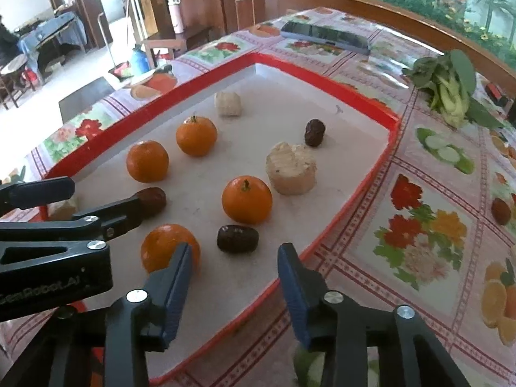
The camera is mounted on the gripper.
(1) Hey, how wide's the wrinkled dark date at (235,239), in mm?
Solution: Probably around 18 mm.
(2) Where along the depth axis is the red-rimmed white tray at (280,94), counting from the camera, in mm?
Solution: Somewhere near 267 mm.
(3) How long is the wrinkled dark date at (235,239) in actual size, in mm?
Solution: I'd guess 26 mm.
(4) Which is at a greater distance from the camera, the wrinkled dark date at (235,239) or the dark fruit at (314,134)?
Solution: The dark fruit is further.
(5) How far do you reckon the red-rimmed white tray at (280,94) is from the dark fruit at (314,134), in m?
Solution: About 0.088 m apart.
